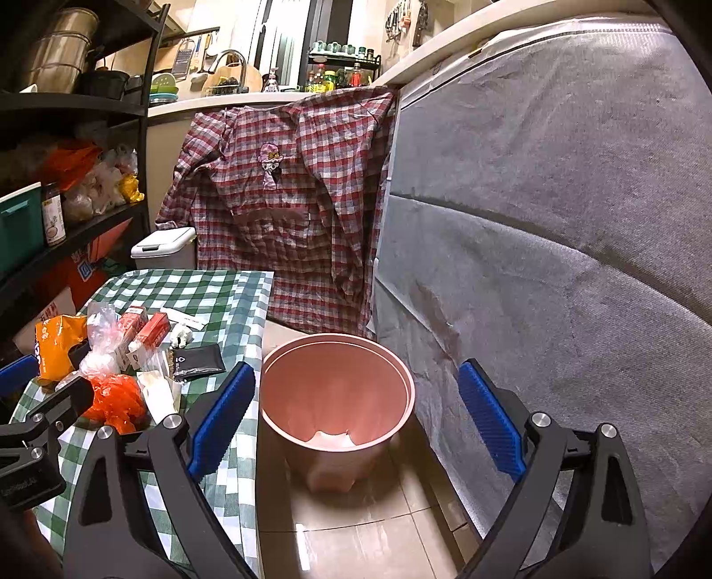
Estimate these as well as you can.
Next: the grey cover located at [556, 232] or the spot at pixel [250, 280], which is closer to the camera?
The grey cover located at [556, 232].
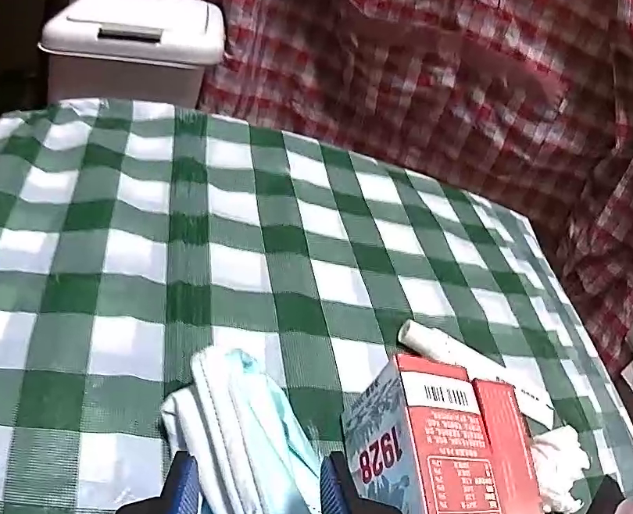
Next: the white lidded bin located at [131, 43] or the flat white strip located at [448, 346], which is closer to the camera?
The flat white strip.
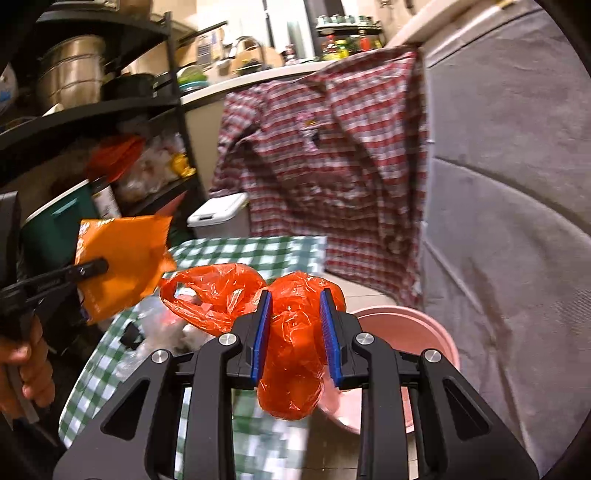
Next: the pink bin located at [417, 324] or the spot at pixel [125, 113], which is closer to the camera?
The pink bin located at [417, 324].
